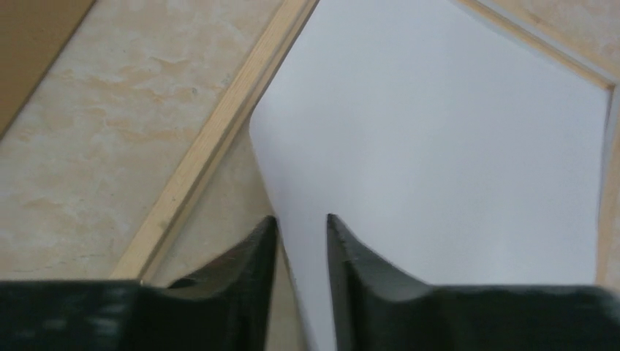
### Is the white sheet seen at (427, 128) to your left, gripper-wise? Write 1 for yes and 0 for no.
0

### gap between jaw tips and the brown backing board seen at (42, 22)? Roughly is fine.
around 244 mm

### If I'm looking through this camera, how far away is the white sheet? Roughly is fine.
around 274 mm

